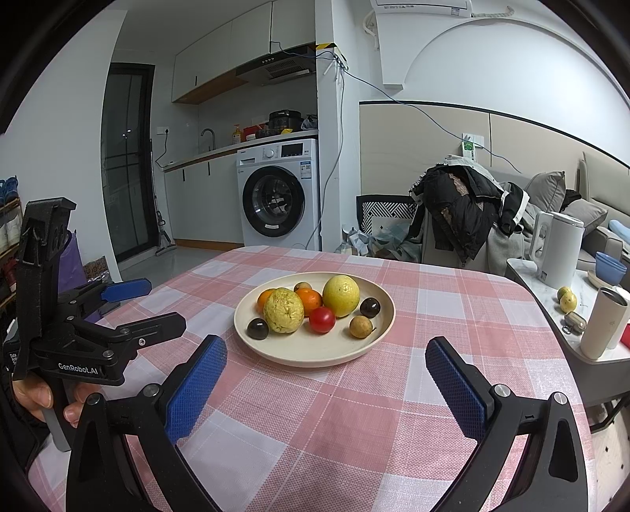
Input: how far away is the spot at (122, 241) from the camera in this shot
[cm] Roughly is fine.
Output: About 173 centimeters.
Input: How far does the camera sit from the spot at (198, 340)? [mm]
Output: About 264 millimeters.
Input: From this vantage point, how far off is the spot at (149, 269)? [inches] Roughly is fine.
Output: About 69 inches.
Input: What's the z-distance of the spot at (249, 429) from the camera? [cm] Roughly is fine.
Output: About 16 centimeters.
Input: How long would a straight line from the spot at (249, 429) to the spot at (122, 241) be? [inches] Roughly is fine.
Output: About 99 inches.
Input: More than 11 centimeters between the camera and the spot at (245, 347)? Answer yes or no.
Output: Yes.
